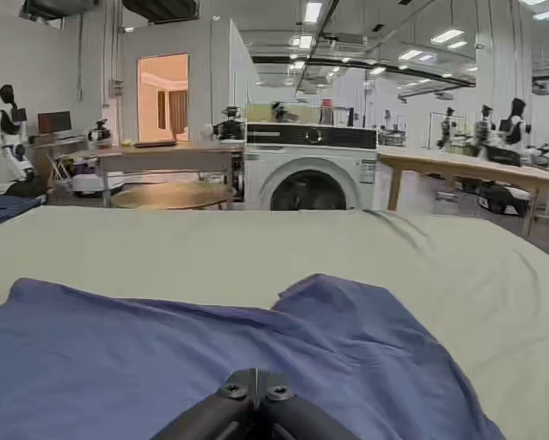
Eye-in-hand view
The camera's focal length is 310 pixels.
Between pixel <198, 136> and pixel <362, 25>, what's closest to the camera? Pixel <198, 136>.
Between pixel <353, 188> and pixel <80, 130>, what's closest to the camera? Pixel <353, 188>.
Between pixel <147, 245> and pixel <80, 355>, what's closest to the camera? Pixel <80, 355>.
Where along the depth axis is pixel <151, 292>, counting from the camera? (Unit: m) About 0.46 m.
Please compute the straight-line distance between pixel <362, 25> and pixel <151, 292>. (Unit: m) About 9.41 m.
